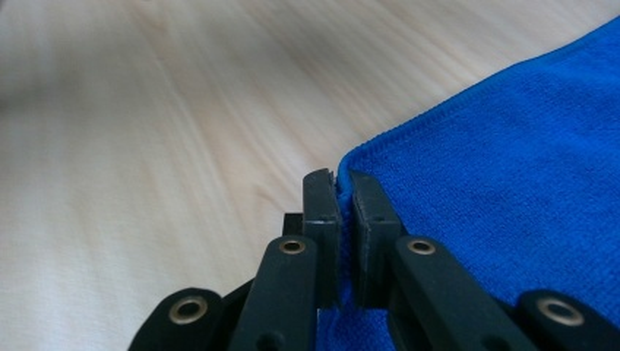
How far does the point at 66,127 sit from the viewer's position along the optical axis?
0.562 ft

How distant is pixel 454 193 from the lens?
131 millimetres

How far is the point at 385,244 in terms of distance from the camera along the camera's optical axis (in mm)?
77

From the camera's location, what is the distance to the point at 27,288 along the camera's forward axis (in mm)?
129

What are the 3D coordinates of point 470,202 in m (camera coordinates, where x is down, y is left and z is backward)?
(0.011, -0.064, -0.127)

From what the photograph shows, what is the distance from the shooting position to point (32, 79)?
0.193 meters

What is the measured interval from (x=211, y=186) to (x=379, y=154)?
0.079 meters

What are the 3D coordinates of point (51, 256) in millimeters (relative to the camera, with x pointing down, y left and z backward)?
(35, 110, -135)

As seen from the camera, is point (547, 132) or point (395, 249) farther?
point (547, 132)

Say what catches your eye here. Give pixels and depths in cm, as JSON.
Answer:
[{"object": "blue cloth", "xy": [512, 168], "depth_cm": 13.8}]

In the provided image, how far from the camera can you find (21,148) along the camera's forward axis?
0.166 metres

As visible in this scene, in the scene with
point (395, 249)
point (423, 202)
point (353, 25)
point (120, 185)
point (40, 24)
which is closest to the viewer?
point (395, 249)

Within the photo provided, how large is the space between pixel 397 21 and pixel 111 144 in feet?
0.594

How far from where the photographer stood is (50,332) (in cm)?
12.0

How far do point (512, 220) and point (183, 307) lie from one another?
117 millimetres

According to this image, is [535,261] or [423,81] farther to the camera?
[423,81]

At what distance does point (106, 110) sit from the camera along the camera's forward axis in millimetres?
176

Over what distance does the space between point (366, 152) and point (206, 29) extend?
5.53 inches
